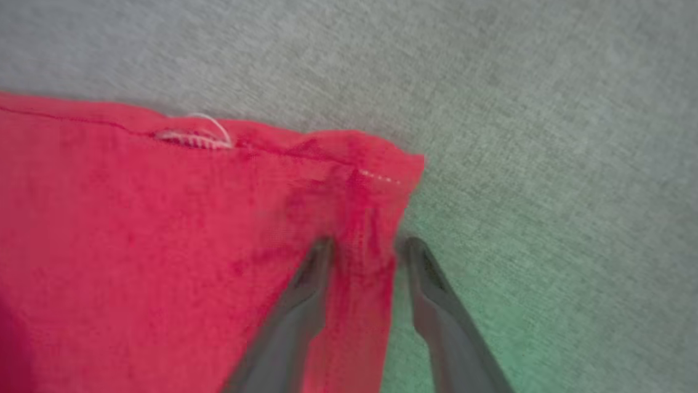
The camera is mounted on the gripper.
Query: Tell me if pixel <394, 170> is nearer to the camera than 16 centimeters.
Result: Yes.
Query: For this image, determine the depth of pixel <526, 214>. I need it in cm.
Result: Close to 9.9 centimeters.
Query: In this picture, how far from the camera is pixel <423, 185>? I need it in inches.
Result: Close to 3.9 inches.
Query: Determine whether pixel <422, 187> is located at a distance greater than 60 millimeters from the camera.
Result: Yes.
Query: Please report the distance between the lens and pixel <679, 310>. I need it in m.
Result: 0.100 meters, roughly.
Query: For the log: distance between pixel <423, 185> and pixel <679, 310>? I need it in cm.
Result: About 10.6 centimeters, straight-line.
